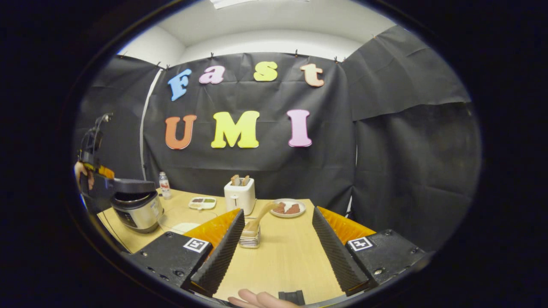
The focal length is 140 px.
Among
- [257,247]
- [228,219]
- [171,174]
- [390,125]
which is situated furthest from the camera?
[171,174]

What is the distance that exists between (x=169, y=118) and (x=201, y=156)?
0.512m

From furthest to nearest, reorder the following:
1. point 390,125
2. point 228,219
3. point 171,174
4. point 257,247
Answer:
point 171,174 > point 390,125 > point 257,247 > point 228,219

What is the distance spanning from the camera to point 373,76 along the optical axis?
610 mm

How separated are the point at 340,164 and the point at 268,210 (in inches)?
30.17

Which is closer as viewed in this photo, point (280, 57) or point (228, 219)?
point (228, 219)

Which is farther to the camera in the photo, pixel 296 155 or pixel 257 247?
pixel 296 155

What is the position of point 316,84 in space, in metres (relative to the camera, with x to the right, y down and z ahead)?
(0.336, -0.669, 0.942)

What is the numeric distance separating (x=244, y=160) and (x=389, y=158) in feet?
3.126

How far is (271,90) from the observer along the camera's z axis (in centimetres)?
94.2

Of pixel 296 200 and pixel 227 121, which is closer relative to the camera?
pixel 296 200

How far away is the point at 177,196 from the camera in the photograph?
71.4cm

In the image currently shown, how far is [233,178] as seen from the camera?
0.663 m

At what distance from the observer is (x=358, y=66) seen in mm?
713

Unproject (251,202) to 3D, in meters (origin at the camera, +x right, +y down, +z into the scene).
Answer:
(-0.117, 0.264, 0.649)

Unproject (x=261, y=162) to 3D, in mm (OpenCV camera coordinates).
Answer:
(-89, 45, 941)

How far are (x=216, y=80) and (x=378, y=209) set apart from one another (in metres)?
1.626

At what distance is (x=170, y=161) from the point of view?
34.95 inches

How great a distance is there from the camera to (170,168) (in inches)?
34.97

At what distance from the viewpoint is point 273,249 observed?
360 millimetres

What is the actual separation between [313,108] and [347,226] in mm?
989

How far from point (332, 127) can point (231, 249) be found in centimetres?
103.2

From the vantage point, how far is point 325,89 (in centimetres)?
93.1
